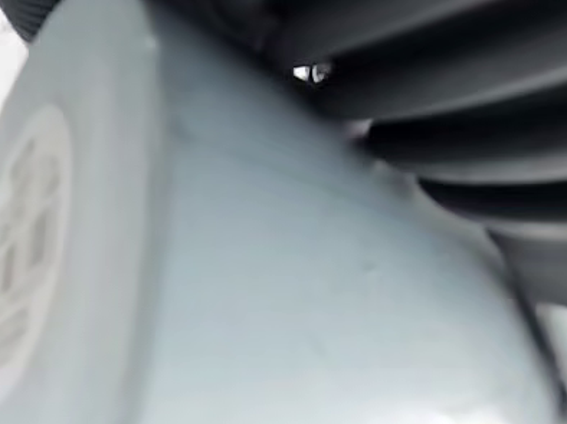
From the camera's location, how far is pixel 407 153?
0.067 metres

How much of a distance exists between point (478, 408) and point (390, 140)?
1.90 inches

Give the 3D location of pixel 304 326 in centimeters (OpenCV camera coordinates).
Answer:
(0.3, 1.6, 6.4)

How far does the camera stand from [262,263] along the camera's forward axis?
6.3 cm

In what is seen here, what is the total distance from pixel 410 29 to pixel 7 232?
0.074 metres

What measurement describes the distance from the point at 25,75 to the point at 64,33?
18 millimetres

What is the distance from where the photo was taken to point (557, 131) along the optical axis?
48 millimetres

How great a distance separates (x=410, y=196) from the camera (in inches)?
3.10

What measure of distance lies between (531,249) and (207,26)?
0.057 m

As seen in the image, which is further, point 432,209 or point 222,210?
point 432,209

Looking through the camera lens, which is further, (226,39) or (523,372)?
(523,372)

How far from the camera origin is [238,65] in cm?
6.2

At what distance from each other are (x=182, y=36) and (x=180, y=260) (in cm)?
3.0

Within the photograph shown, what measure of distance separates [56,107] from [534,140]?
0.219 feet

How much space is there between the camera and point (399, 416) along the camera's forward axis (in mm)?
72

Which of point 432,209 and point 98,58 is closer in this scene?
point 98,58

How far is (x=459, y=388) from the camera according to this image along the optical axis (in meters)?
0.077

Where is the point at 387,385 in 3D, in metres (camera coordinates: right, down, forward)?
(0.016, 0.026, 0.070)

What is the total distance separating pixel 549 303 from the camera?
0.077 meters

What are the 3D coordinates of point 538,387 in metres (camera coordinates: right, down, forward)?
(0.045, 0.031, 0.083)

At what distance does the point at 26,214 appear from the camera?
2.86 inches
